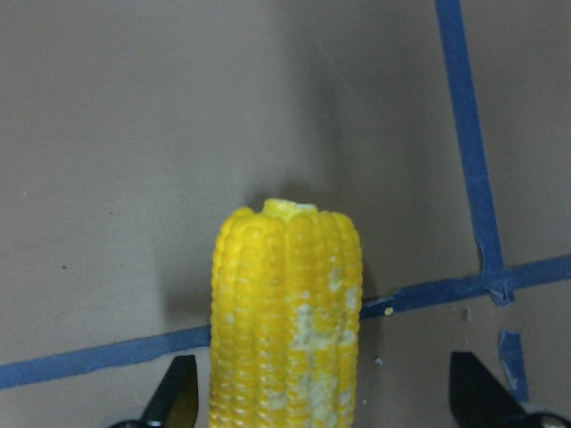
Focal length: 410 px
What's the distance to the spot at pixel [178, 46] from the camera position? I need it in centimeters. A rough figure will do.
17 centimeters.
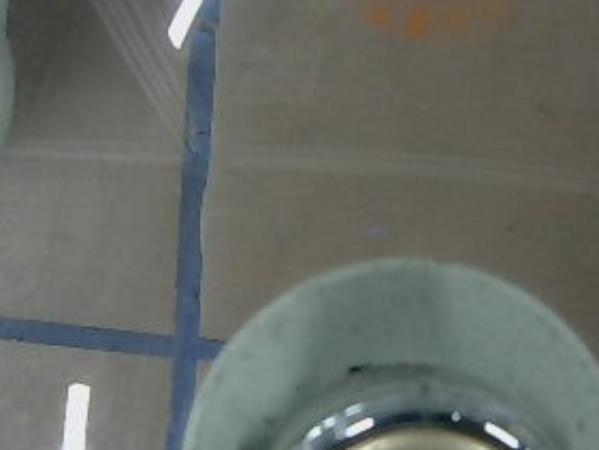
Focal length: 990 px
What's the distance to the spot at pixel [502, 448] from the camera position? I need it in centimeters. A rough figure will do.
13 centimeters.
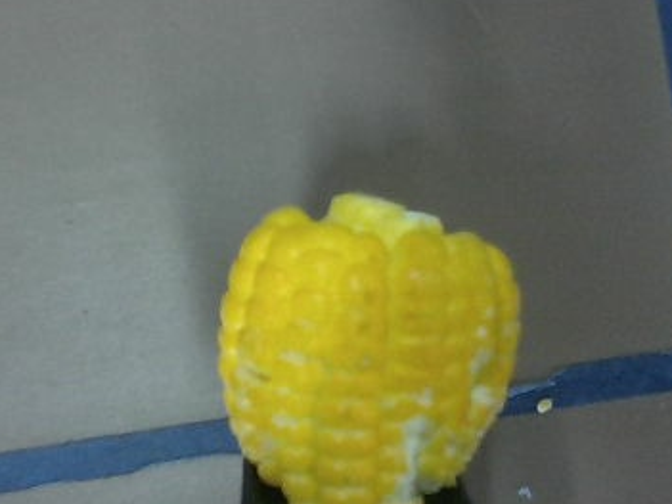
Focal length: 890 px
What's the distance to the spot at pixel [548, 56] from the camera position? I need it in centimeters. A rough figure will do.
21 centimeters.
